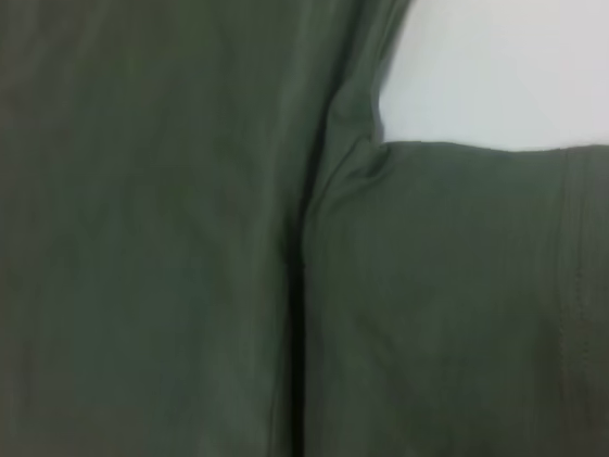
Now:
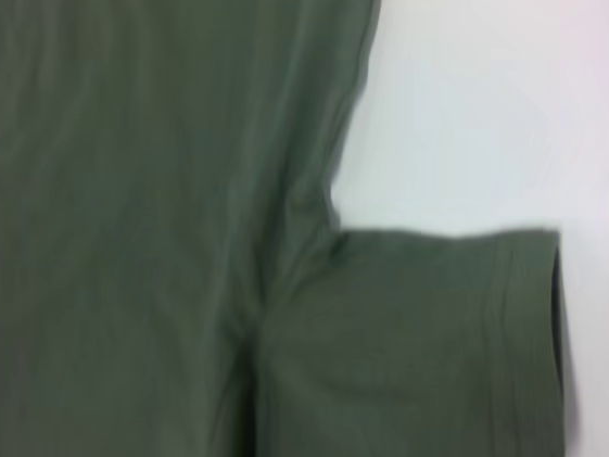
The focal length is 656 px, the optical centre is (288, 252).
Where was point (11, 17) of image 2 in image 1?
out of view
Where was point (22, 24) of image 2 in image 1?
out of view
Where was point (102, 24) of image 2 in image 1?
out of view
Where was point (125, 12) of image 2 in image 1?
out of view
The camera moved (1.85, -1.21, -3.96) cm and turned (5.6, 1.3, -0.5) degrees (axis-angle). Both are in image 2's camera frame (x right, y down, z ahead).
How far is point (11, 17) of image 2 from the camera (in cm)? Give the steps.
In image 1: out of view, so can't triangulate
Depth by eye: about 42.9 cm
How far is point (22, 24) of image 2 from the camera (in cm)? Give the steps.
In image 1: out of view, so can't triangulate
Depth by eye: about 42.1 cm
